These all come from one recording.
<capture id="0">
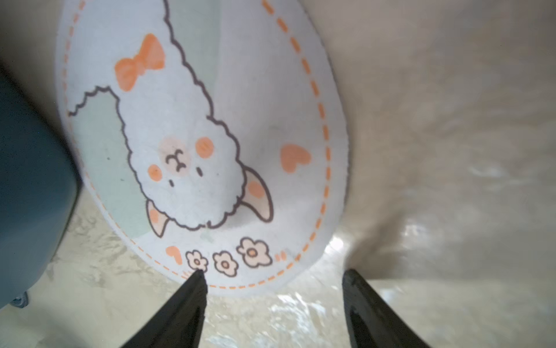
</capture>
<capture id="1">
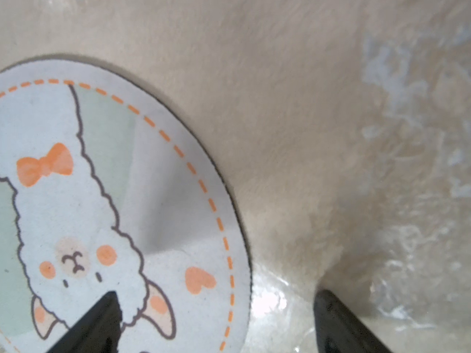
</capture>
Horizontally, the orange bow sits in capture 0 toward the left.
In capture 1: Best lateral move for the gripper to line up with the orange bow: left.
